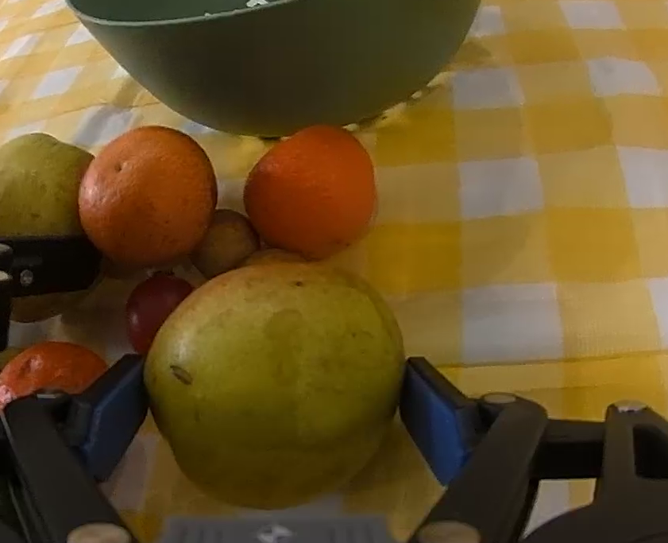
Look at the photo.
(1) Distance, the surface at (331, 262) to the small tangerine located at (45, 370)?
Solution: 0.104 metres
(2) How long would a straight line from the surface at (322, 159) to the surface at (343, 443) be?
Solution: 0.098 metres
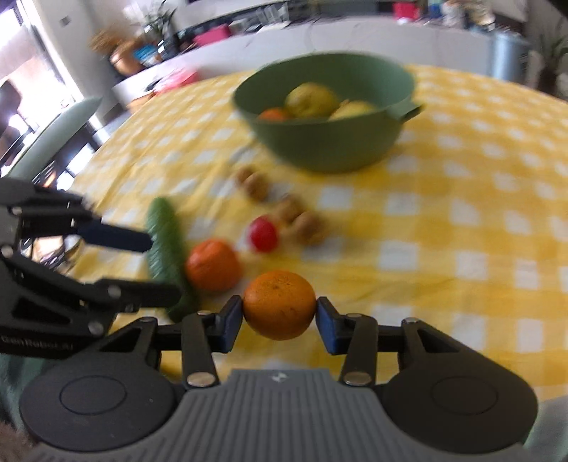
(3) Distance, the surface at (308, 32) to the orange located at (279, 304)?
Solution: 1.732 metres
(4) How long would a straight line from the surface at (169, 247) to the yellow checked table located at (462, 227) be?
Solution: 0.257 metres
